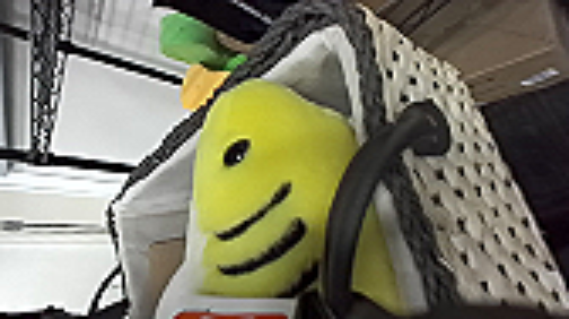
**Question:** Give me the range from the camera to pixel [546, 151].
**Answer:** Approx. 0.702 m.

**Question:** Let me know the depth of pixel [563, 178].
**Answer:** Approx. 0.672 m.

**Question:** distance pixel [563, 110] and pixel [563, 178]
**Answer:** Approx. 0.160 m.

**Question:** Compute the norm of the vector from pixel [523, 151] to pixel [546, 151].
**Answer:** Approx. 0.045 m.

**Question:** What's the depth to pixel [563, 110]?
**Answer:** Approx. 0.689 m.

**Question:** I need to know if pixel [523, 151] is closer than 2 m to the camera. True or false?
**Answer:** True.

